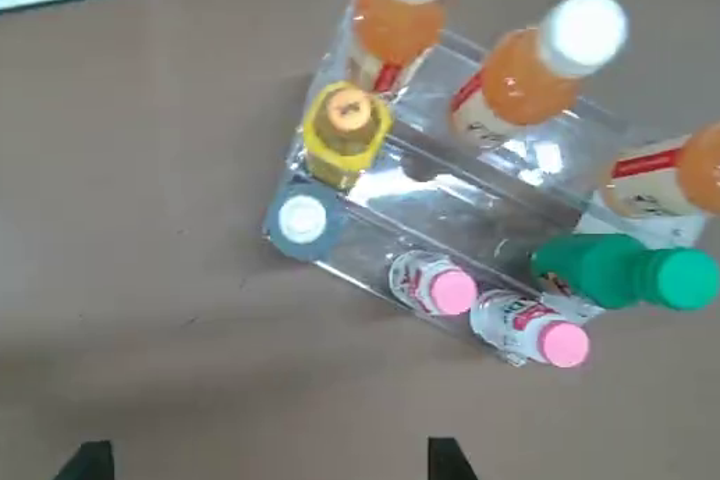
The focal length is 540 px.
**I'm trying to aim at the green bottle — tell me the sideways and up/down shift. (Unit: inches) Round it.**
right by 10 inches, up by 0 inches

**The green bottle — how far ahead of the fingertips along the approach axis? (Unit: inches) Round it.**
11 inches

